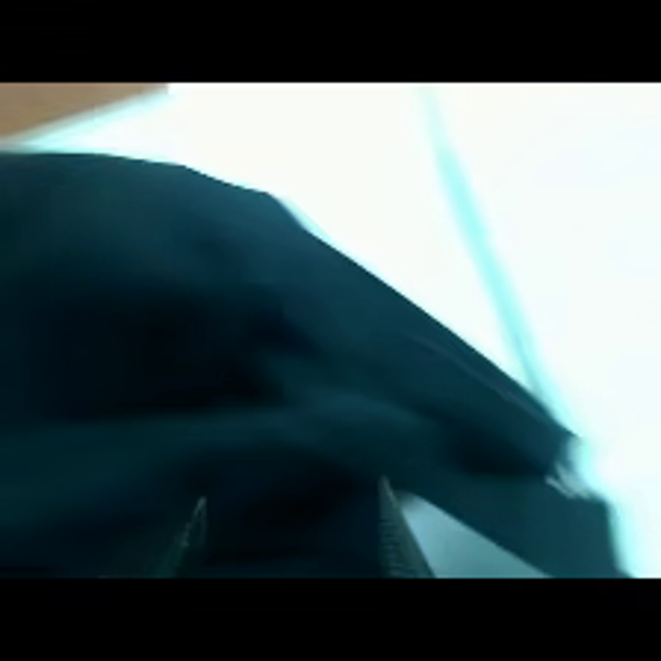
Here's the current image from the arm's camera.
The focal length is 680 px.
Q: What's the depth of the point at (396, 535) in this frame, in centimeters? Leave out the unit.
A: 17.2
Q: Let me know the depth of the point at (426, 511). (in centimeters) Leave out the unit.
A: 16.8
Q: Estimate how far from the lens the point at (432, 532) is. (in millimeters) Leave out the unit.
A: 154
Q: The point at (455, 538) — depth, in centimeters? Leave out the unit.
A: 15.0
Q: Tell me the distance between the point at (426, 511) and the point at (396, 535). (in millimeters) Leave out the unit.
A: 11
